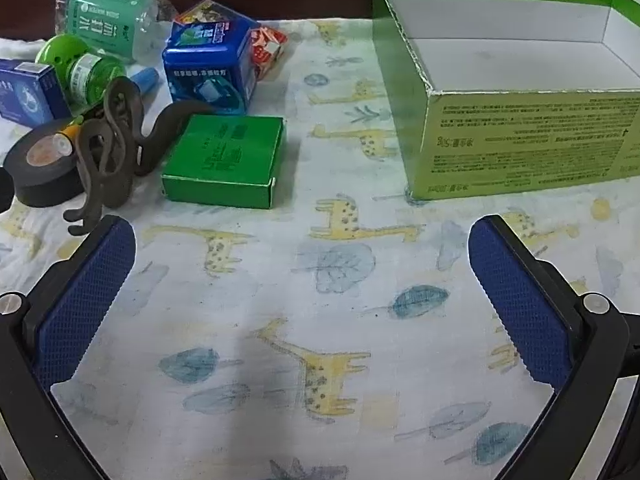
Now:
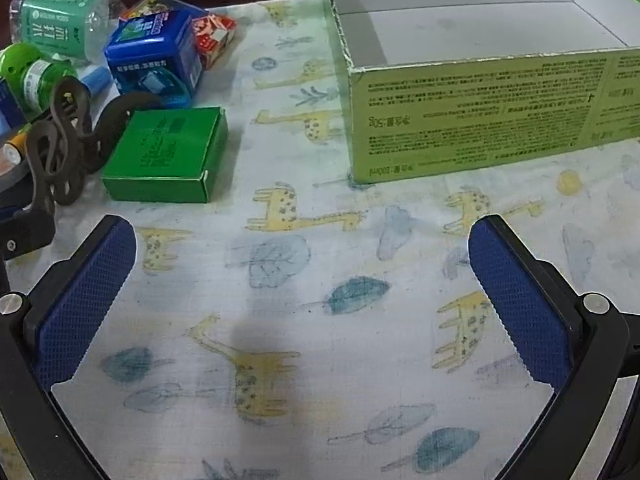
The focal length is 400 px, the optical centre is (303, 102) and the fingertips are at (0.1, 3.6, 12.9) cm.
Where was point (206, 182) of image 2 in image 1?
[273, 189]
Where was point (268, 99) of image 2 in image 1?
[323, 114]
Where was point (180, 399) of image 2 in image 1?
[247, 399]
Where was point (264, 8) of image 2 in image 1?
[315, 25]
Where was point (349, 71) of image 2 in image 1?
[428, 93]
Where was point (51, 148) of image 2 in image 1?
[106, 146]
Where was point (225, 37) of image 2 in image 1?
[277, 51]
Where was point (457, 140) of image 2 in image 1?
[508, 164]
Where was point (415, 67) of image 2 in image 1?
[485, 94]
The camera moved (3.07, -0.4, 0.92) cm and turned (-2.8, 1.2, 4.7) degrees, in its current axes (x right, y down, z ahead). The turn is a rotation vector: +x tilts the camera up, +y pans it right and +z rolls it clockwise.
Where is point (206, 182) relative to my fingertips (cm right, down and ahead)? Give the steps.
Same point in image 1: (273, 189)
Lens distortion: small
With the camera's turn undone = (273, 189) rotated by (2.8, -1.2, -4.7) degrees = (271, 171)
Disparity in x = 271 - 206 = 65 px
Pixels from centre = 271 - 303 = -32 px
Depth = (focal length · move right - pixels from centre · move ahead) / disparity = (400 · 3.07 - (-32) · 0.92) / 65 = (1228 - (-29.44)) / 65 = 1257.44 / 65 = 19.3 cm
Right of the camera ≈ -4.8 cm
Down from the camera ≈ 4.0 cm
Offset = (right, down, depth) - fingertips = (-4.8, 4.0, 19.3) - (0.1, 3.6, 12.9) = (-4.9, 0.4, 6.4) cm
Between the fingers? no
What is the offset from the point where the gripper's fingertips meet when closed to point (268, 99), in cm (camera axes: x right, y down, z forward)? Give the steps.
Same point in image 1: (323, 114)
Lens distortion: small
With the camera's turn undone = (323, 114) rotated by (2.8, -1.2, -4.7) degrees = (315, 93)
Disparity in x = 315 - 268 = 47 px
Pixels from centre = 315 - 303 = 12 px
Depth = (focal length · move right - pixels from centre · move ahead) / disparity = (400 · 3.07 - 12 · 0.92) / 47 = (1228 - 11.04) / 47 = 1216.96 / 47 = 25.9 cm
Right of the camera = (x - centre x) · depth / focal length = (268 - 303) · 25.9 / 400 = -2.3 cm
Down from the camera = (y - centre y) · depth / focal length = (99 - 102) · 25.9 / 400 = -0.2 cm
Offset = (right, down, depth) - fingertips = (-2.3, -0.2, 25.9) - (0.1, 3.6, 12.9) = (-2.4, -3.8, 13.0) cm
Between the fingers? no
